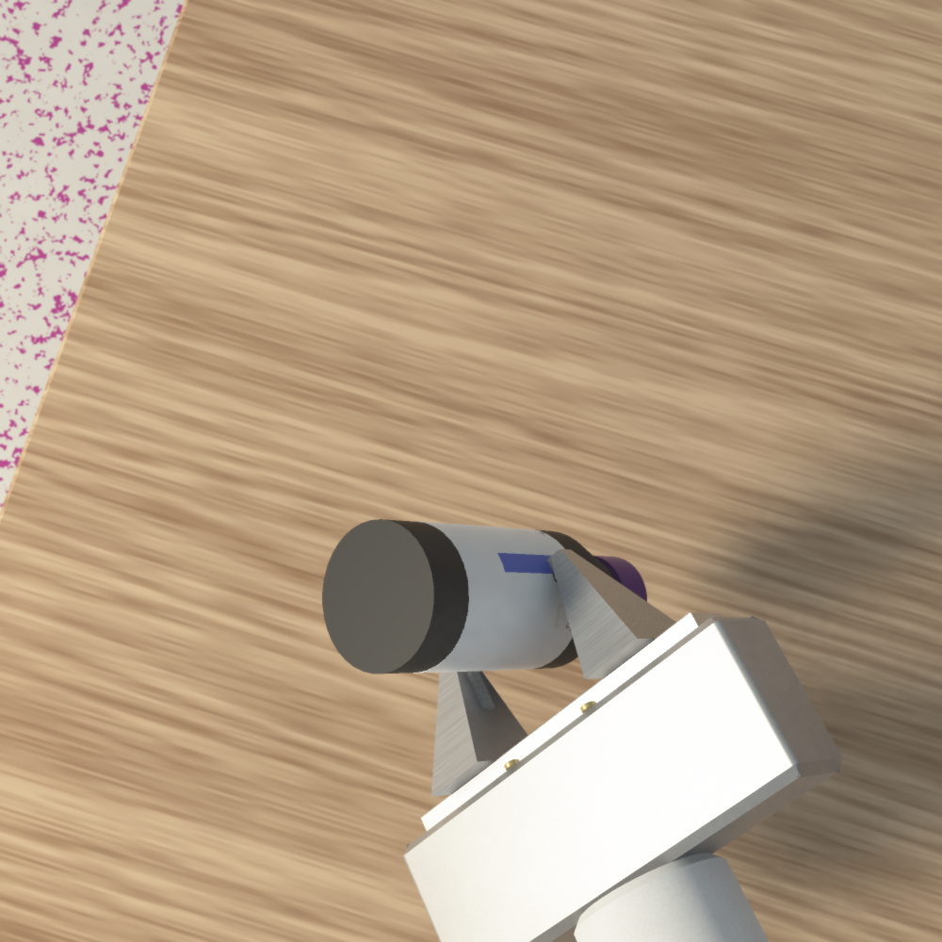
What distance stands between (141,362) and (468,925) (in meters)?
0.244

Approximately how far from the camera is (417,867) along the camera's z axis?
1.699 feet

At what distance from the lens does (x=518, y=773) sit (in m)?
0.495

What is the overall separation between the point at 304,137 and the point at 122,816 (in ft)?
0.855

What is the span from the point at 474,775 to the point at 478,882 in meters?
0.032

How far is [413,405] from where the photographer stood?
2.018ft

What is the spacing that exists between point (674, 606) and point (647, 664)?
135mm

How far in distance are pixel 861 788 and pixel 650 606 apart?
148 millimetres

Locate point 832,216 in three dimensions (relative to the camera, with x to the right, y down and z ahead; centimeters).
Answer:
(13.7, -9.7, 63.1)

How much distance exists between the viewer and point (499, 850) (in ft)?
1.631

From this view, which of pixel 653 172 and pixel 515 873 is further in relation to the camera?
pixel 653 172

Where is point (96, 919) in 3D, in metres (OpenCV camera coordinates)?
(-0.131, 0.157, 0.580)

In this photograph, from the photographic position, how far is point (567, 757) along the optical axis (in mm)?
483

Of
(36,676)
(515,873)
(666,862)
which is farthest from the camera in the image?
(36,676)

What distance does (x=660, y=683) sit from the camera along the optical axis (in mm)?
464

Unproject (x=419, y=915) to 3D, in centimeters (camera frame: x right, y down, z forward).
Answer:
(-1.8, 15.6, 58.2)

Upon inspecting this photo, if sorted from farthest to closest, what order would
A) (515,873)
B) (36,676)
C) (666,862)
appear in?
(36,676) → (515,873) → (666,862)

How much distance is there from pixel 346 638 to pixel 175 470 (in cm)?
15.3

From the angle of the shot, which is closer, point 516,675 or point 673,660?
point 673,660

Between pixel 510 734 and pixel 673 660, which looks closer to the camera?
pixel 673 660

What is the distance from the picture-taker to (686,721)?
45.8cm

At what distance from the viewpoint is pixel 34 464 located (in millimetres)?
609

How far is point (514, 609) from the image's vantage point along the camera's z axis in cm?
49.0
